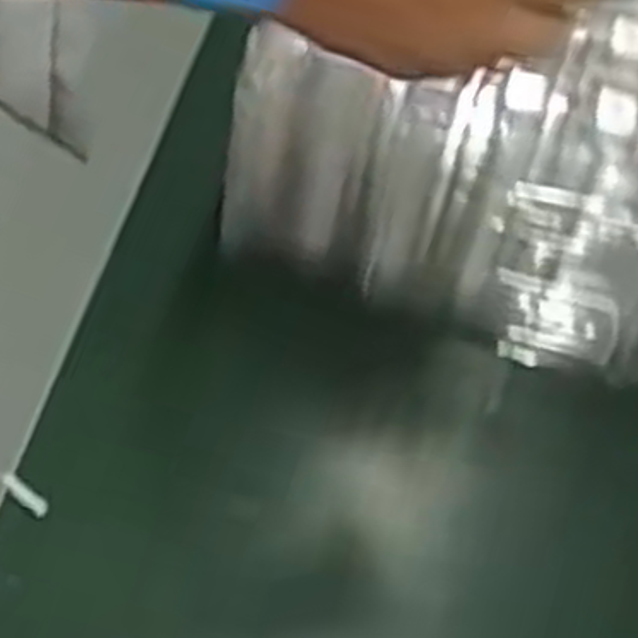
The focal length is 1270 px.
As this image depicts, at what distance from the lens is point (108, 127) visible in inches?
30.81

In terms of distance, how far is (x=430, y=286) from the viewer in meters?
0.56

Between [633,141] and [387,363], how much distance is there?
0.15 meters

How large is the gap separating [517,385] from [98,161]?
349 millimetres

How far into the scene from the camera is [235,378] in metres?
0.63

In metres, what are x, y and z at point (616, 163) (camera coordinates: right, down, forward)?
(0.117, -0.062, 0.512)

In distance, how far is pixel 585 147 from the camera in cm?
51.2

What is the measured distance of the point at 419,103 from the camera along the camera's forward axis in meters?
0.51

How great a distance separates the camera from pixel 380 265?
581mm

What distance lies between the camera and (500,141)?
50.5 centimetres

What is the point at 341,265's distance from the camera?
587 mm

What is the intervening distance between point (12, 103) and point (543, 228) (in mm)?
424

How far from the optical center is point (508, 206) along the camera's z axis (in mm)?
519

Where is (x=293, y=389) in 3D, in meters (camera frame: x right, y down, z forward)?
(-0.013, 0.034, 0.623)

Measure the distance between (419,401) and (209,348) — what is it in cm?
10.7

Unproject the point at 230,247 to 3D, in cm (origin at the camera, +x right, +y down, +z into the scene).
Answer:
(-4.2, -3.4, 59.8)

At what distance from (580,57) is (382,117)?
99 millimetres
